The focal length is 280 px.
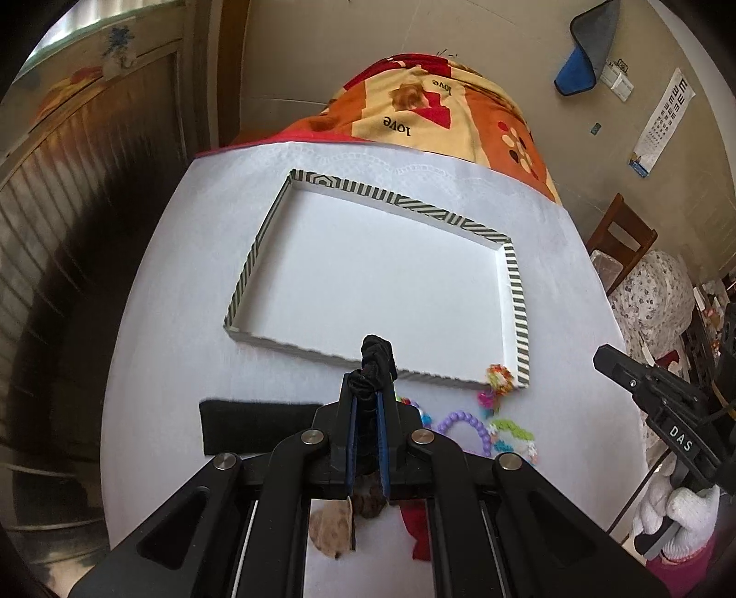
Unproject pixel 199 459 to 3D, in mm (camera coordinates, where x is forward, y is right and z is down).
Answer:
(195, -152, 136)

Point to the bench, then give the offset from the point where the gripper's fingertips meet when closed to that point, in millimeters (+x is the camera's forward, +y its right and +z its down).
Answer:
(161, 322), offset (111, -218, -20)

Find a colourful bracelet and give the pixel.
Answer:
(499, 382)

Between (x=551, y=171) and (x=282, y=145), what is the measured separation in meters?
0.867

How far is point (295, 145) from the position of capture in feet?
1.189

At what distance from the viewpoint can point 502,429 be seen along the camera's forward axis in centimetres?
28.3

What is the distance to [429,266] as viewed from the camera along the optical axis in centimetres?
36.5

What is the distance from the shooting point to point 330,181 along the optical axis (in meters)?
0.345

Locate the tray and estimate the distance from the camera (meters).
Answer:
(515, 285), 0.351 meters

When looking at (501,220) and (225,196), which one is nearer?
(225,196)

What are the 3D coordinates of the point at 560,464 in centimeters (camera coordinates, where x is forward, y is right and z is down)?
(27.7, 26.6, 21.4)

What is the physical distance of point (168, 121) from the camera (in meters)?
0.346

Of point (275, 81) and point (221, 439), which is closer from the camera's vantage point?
point (221, 439)

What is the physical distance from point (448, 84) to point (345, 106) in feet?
0.884

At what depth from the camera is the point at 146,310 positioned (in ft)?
0.792

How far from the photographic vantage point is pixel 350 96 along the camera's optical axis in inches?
18.00

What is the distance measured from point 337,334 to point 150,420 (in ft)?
0.710

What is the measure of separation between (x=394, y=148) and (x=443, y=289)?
245 millimetres

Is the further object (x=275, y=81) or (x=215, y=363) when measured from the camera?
(x=275, y=81)

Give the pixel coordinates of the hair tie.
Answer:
[377, 354]

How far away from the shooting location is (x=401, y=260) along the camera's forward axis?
356 millimetres
